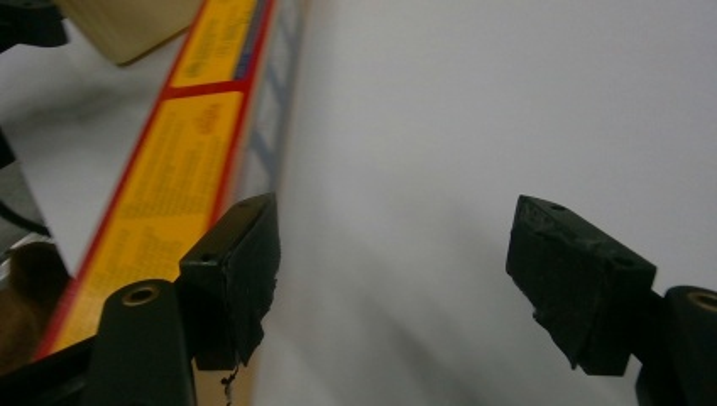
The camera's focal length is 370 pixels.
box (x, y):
x=169, y=185
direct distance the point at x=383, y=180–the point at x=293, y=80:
117 mm.
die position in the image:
Die not found.
